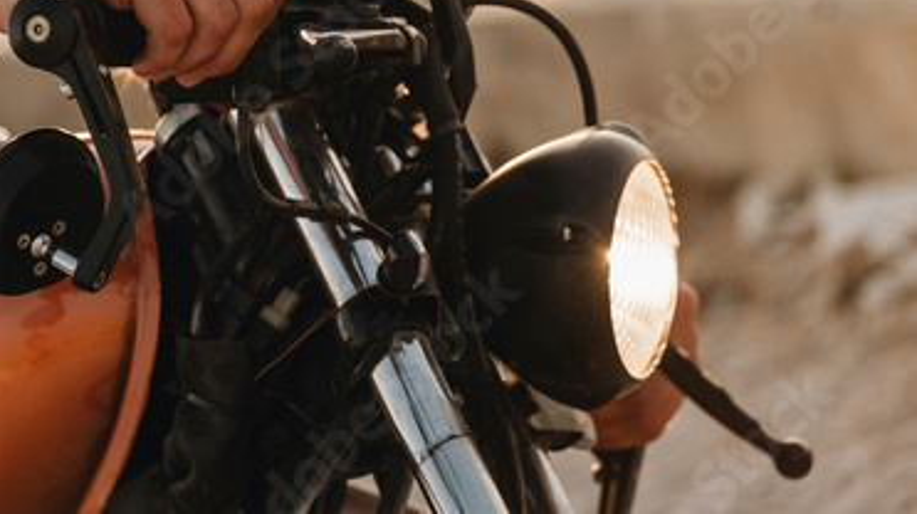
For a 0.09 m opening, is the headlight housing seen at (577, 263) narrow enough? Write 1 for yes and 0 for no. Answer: 0
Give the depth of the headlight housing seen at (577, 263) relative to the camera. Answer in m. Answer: 1.26
